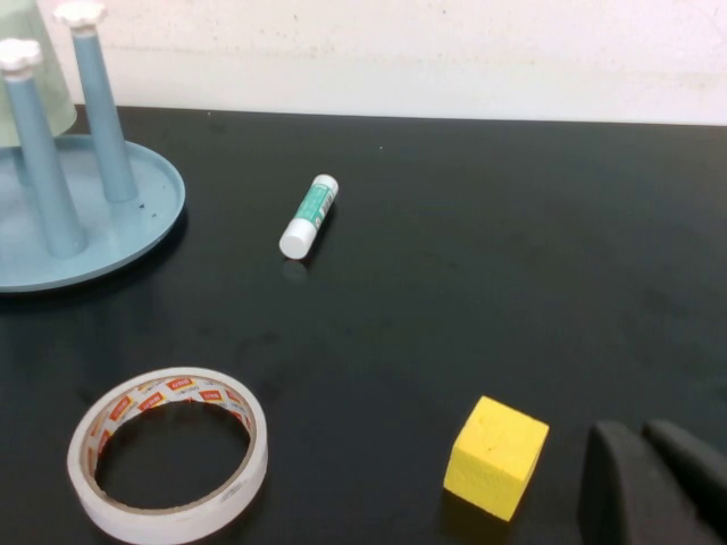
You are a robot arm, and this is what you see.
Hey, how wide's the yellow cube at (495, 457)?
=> Roughly 3.6 centimetres.
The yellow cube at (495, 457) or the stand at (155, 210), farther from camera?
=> The stand.
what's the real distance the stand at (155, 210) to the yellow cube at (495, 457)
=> Roughly 31.2 centimetres.
